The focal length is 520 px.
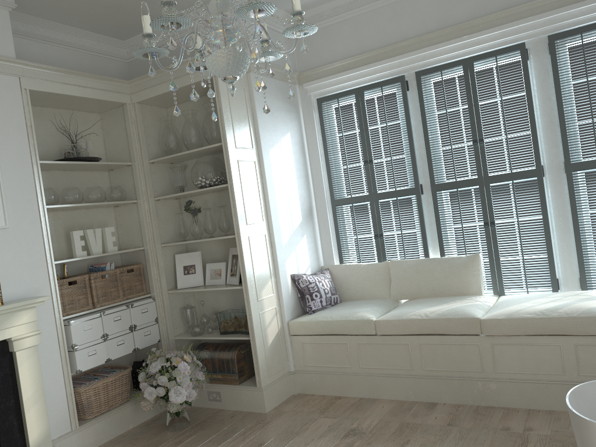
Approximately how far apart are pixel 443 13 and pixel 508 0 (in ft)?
1.65

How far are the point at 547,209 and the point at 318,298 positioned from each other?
6.38 feet

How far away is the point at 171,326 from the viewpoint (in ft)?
14.7

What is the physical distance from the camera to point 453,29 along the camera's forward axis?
164 inches

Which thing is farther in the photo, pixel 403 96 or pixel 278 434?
pixel 403 96

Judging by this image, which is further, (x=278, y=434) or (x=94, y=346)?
(x=94, y=346)

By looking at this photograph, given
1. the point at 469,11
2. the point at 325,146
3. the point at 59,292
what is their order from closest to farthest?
the point at 59,292
the point at 469,11
the point at 325,146

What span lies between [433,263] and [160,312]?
236 centimetres

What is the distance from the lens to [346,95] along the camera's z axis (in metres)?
4.69

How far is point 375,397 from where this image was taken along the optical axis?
3.97 m

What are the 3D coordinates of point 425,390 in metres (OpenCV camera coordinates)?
(0.93, 1.21, 3.76)

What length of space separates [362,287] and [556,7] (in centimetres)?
266

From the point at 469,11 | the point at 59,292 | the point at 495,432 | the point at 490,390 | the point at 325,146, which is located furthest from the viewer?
the point at 325,146

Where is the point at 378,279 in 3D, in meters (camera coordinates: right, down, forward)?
(0.71, 0.49, 4.56)

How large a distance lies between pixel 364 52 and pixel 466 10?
0.90 meters

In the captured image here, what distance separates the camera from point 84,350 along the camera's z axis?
3763mm

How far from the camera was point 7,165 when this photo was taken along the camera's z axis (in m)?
3.47

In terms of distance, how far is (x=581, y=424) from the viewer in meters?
1.67

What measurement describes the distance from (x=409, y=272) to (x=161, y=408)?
7.38 ft

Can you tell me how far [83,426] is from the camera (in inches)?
146

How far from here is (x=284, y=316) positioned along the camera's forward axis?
431 centimetres

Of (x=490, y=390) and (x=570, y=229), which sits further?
(x=570, y=229)

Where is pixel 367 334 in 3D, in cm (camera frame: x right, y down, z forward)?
(53, 85, 396)
